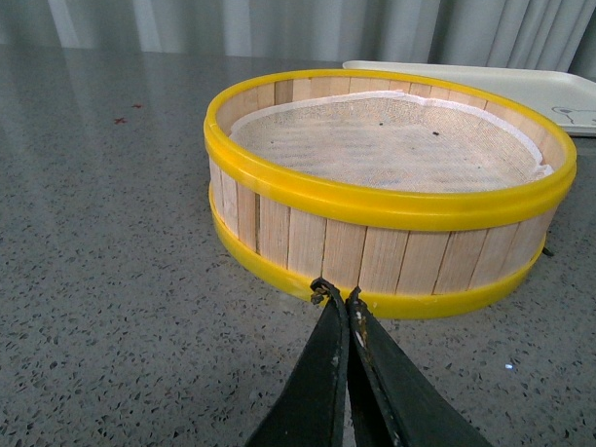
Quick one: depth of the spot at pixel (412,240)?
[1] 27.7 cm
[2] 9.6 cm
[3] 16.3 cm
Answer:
[3] 16.3 cm
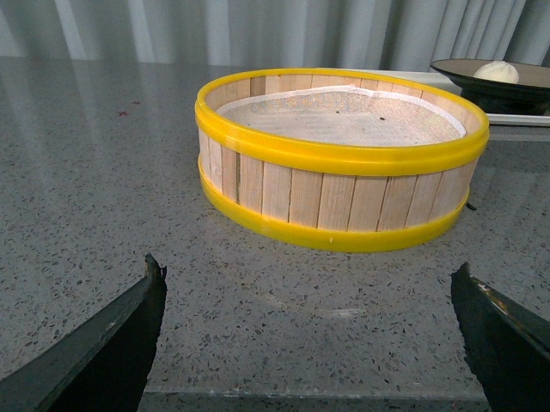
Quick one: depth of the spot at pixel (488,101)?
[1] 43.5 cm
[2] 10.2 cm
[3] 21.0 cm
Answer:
[1] 43.5 cm
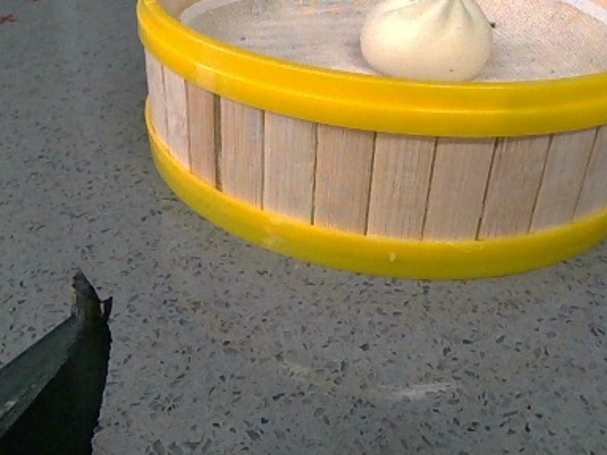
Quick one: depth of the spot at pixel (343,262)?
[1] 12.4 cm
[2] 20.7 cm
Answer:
[2] 20.7 cm
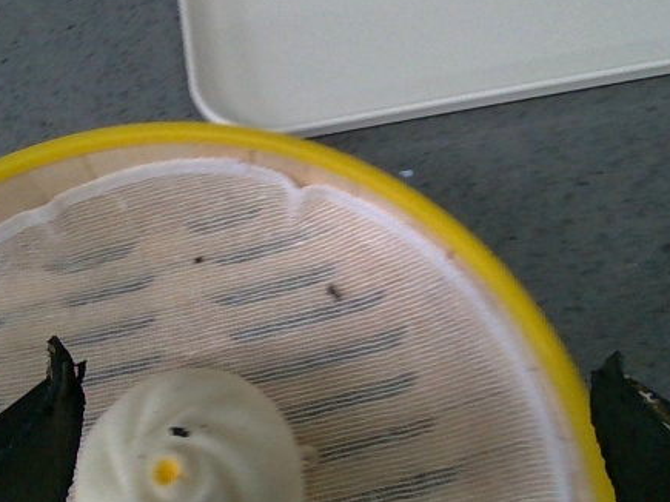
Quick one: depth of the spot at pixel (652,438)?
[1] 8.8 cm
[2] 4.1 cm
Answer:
[1] 8.8 cm
